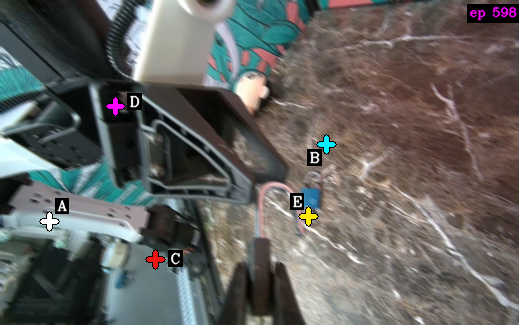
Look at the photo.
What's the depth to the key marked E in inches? 13.3
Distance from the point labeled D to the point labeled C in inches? 24.7
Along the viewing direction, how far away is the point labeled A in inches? 12.2
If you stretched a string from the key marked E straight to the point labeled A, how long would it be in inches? 17.8
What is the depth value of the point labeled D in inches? 4.2
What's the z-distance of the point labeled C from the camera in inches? 23.3
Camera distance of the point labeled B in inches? 15.1
